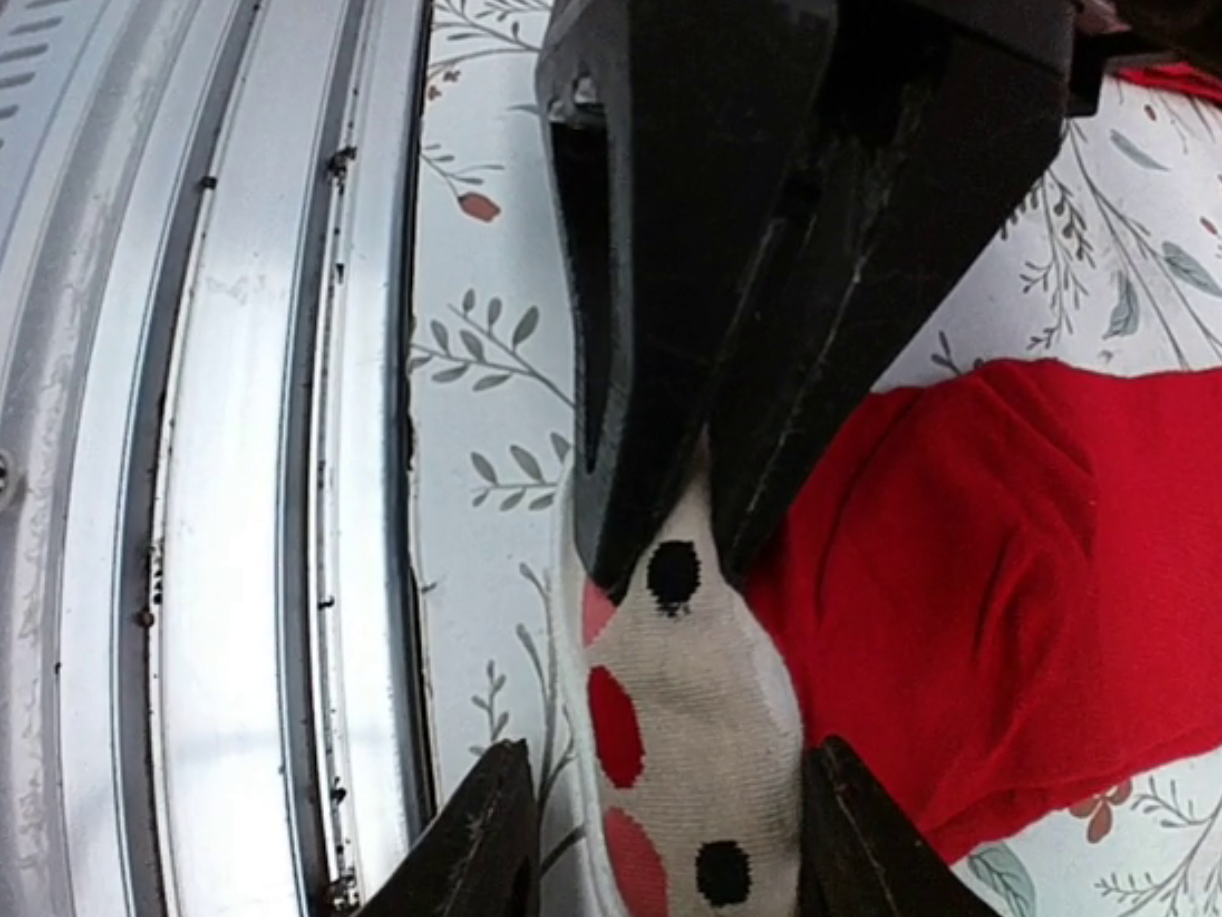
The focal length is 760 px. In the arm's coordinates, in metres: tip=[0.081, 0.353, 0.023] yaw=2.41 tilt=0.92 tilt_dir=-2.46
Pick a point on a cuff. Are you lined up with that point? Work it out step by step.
Cuff: pixel (710, 724)
Where the gripper would land if it went straight down: (666, 772)
Gap right in the picture ≈ 0.003 m
Gap up in the picture ≈ 0.007 m
Picture right, in the arm's axes = (cos(yaw), sin(yaw)) = (cos(2.41), sin(2.41)) = (-0.744, 0.668)
Picture up, in the arm's axes = (-sin(yaw), cos(yaw)) = (-0.668, -0.744)
Move = gap right * picture right + gap up * picture up = 0.003 * (-0.744, 0.668) + 0.007 * (-0.668, -0.744) = (-0.007, -0.003) m
New position = tip + move = (0.081, 0.353) + (-0.007, -0.003) = (0.074, 0.350) m
Distance to move = sqrt((-0.007)^2 + (-0.003)^2) = 0.008 m
Lined up (within 0.02 m)? 0.008 < 0.02, so yes
